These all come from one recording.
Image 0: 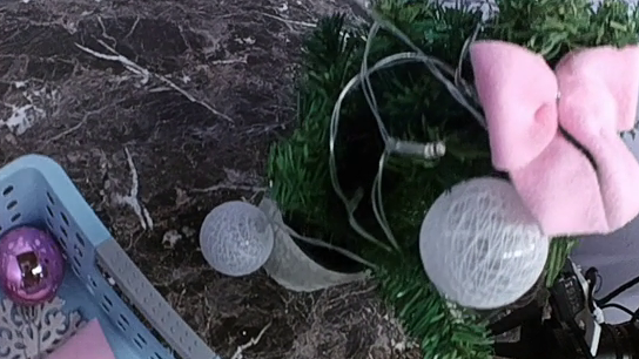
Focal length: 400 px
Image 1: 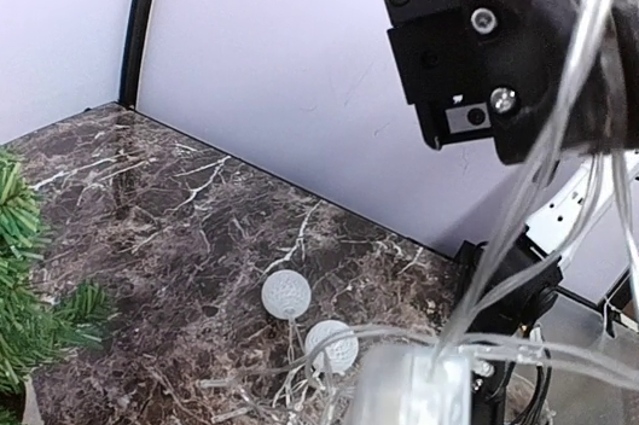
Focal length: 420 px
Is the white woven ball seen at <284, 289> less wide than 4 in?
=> yes
